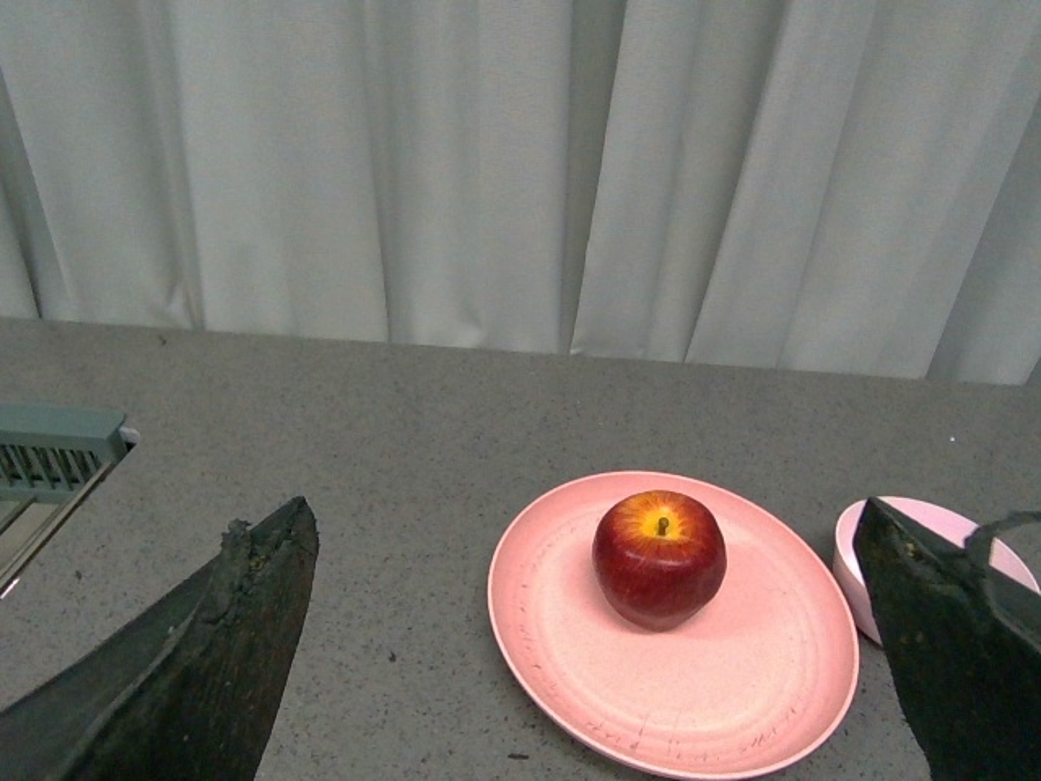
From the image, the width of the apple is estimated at 77 millimeters.
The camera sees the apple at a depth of 373 millimeters.
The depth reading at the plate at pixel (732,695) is 374 millimeters.
